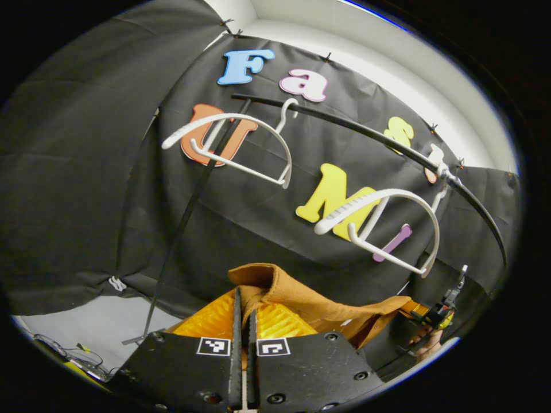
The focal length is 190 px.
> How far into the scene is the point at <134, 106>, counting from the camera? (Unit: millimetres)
Roughly 457 mm.
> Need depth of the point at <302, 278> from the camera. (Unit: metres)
Roughly 0.842 m.
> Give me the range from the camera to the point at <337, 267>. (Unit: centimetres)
Roughly 82.4 cm.
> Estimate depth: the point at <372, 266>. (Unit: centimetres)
Roughly 80.9 cm.
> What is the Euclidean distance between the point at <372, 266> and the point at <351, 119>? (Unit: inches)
Roughly 31.6 in.
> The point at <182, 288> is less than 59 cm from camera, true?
No.
